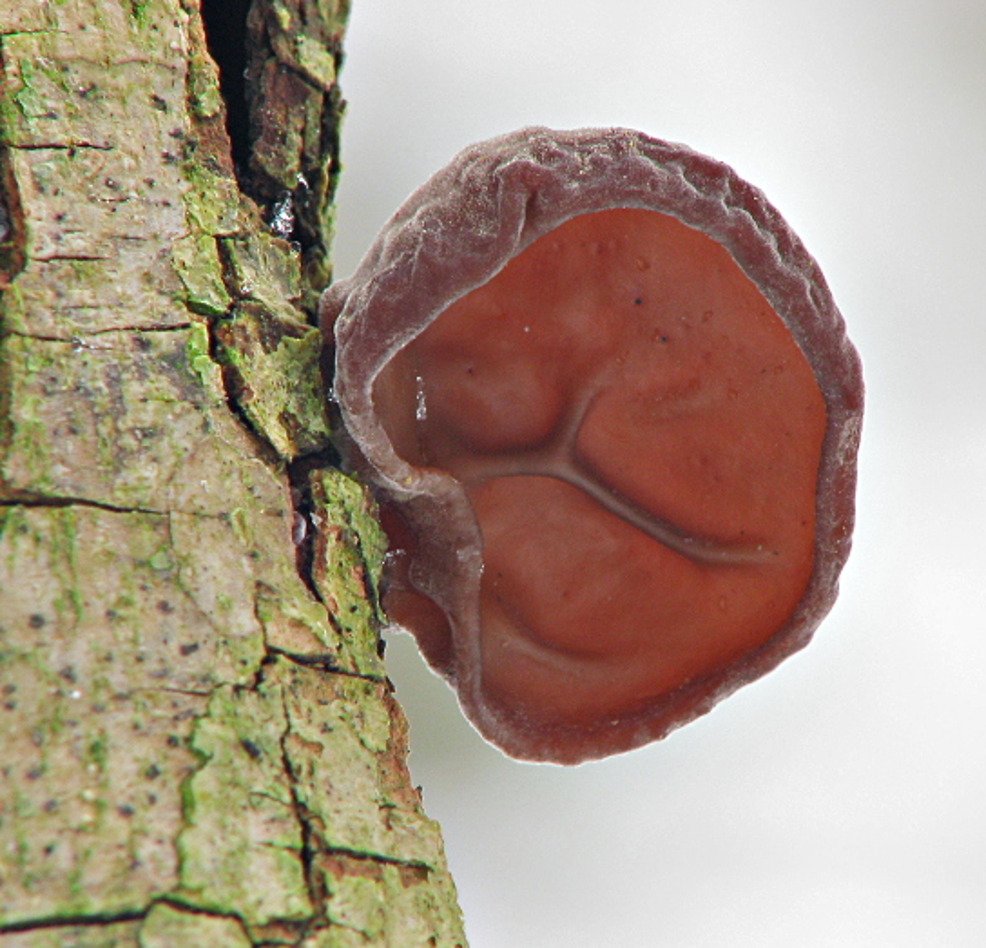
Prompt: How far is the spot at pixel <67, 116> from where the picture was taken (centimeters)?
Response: Roughly 9 centimeters

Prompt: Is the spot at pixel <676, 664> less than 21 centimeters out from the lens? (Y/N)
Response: Y

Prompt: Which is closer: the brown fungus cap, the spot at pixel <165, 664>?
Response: The spot at pixel <165, 664>

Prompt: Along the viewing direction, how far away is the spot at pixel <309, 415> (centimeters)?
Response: Roughly 9 centimeters

